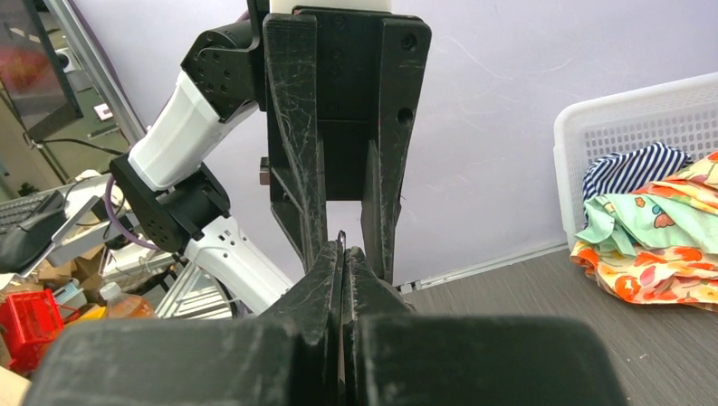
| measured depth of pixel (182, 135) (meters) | 0.368 |
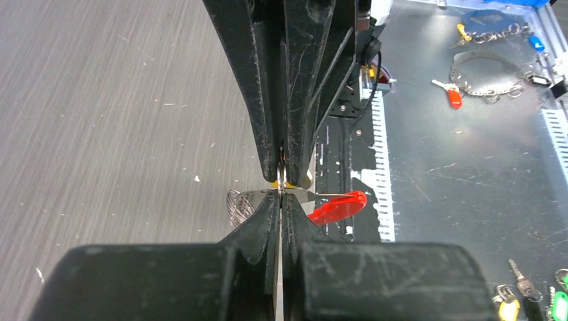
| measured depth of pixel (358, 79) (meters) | 0.563 |
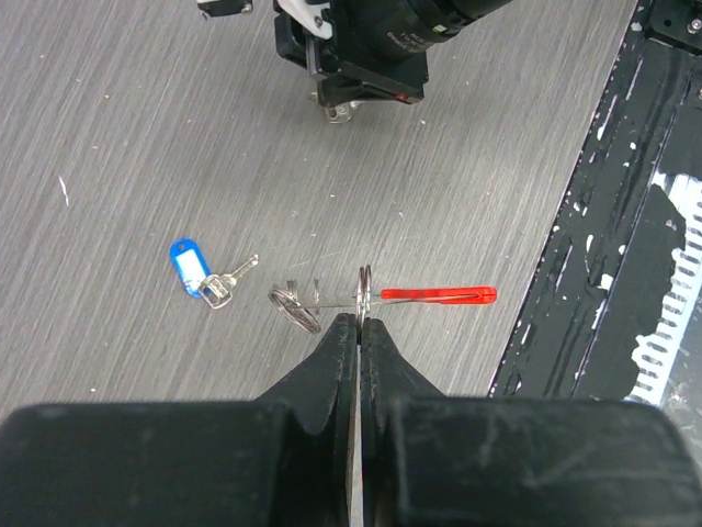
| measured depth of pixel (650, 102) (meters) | 0.382 |
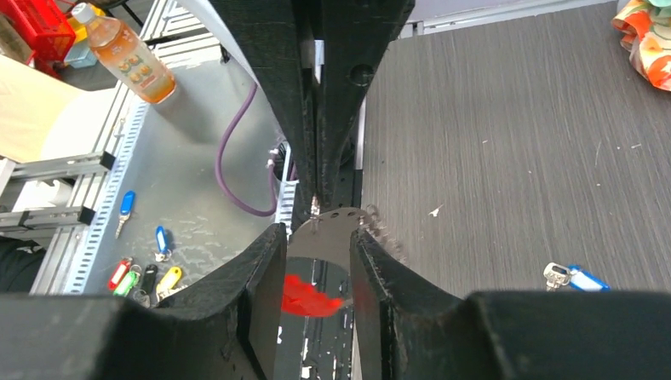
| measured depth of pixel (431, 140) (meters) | 0.528 |
